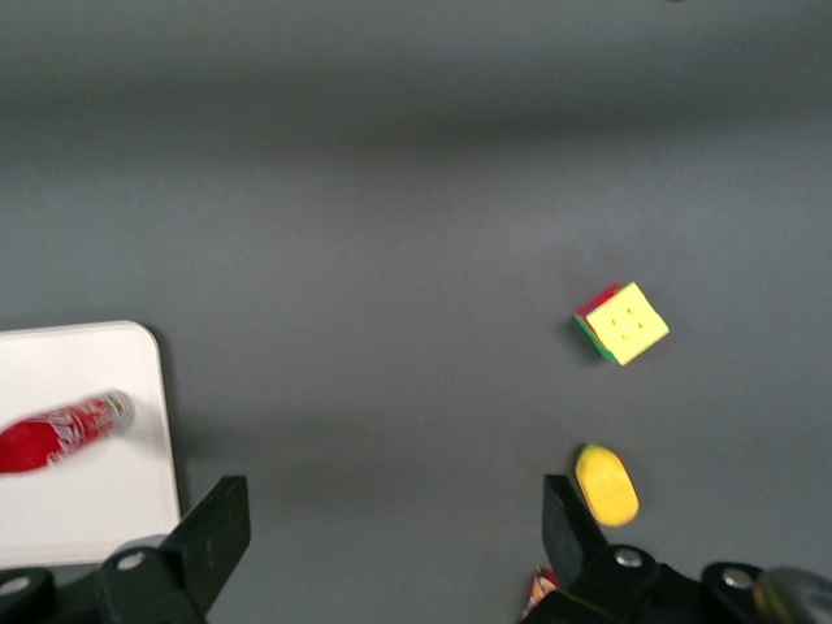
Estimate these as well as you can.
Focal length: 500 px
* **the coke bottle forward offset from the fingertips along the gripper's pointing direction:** 11.1 inches
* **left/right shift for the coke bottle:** left 12.6 inches
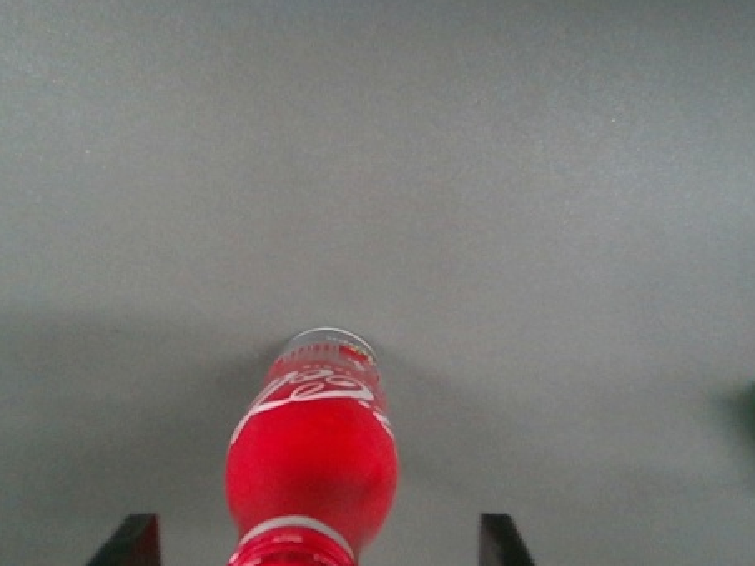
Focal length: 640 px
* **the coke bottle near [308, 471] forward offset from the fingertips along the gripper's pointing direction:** 0.2 inches
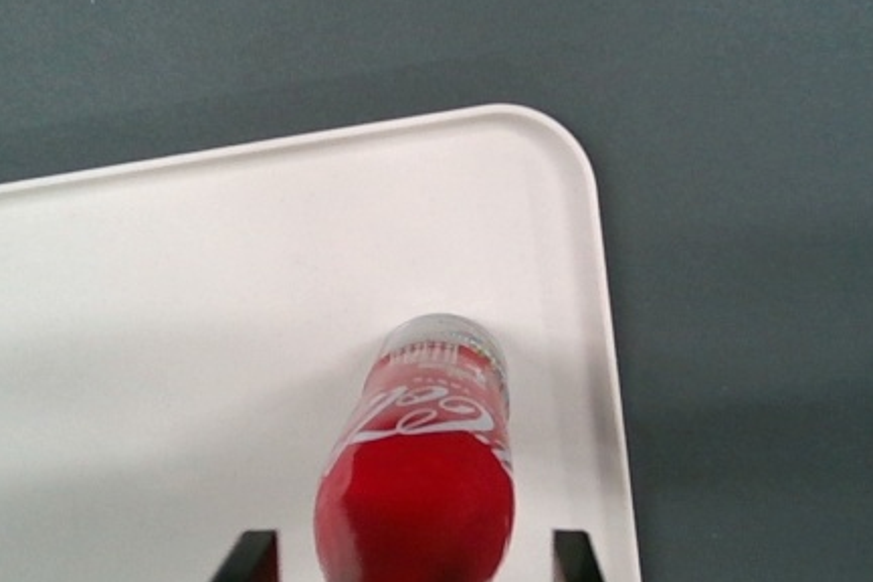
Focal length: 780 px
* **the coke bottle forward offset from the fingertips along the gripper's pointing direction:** 0.5 inches
